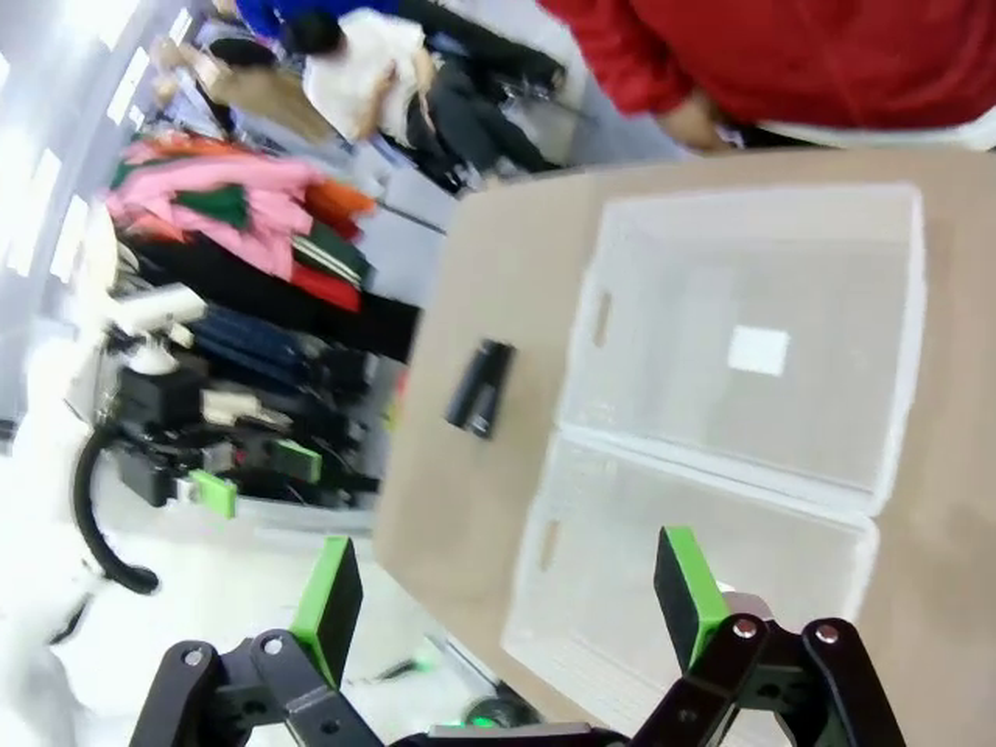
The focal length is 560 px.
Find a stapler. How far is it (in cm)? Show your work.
Position in the image: (480, 386)
Edge pixels: (467, 429), (492, 340)
Span in the image = sqrt((492 - 467)**2 + (429 - 340)**2) = 92 px
Real span ~ 11.1 cm
Depth = focal length * real span / span in the image = 560 * 11.1 / 92 = 67.6 cm
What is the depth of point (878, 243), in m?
0.356
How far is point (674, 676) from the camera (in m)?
0.423
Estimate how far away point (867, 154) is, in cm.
36.9
